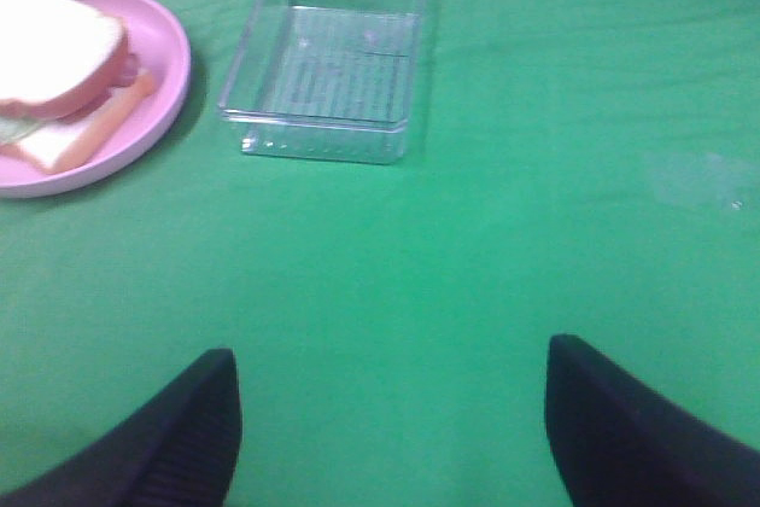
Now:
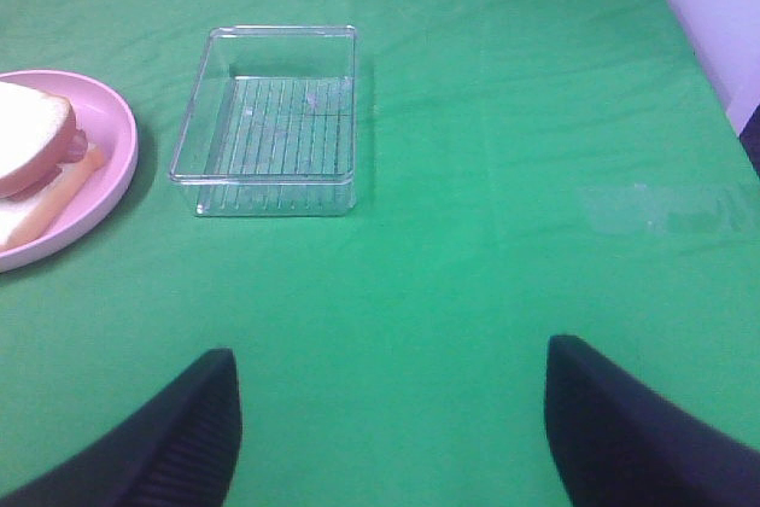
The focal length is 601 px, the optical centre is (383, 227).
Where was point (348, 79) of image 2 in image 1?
[411, 16]
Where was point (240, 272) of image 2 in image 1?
[281, 214]
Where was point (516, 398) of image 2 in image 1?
hidden
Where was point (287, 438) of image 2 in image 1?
[313, 388]
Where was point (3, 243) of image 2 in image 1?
[50, 166]
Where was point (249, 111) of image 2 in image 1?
[304, 44]
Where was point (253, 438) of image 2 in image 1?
[280, 384]
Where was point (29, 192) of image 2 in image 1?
[79, 115]
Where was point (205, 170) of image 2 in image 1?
[254, 106]
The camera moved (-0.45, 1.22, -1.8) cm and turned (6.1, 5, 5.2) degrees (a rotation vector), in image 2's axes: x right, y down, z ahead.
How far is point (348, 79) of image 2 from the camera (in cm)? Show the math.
Same point in image 1: (411, 16)
Lens distortion: small
Without the rotation = (411, 16) rotated by (-6.1, -5, -5.2) degrees = (343, 86)
Parallax in y = 86 − 79 = 7 px, too small to triangulate
Estimated depth ≈ 56.9 cm
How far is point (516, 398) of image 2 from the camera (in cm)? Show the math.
Same point in image 1: hidden, so can't triangulate
Estimated depth ≈ 36.8 cm
